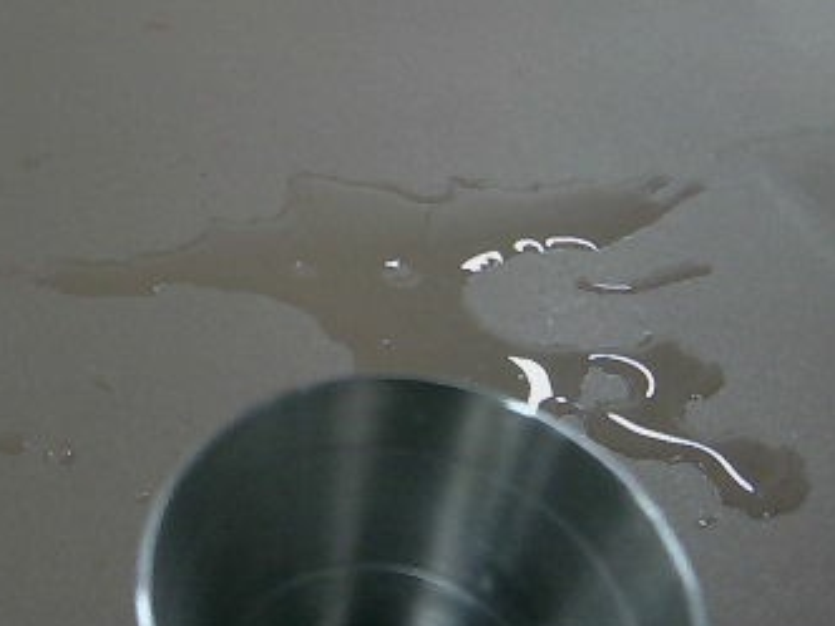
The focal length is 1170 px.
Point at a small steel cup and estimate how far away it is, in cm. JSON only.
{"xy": [421, 602], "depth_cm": 13.7}
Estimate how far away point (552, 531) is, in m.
0.119
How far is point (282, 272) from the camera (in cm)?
30.7
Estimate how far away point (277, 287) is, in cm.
30.2
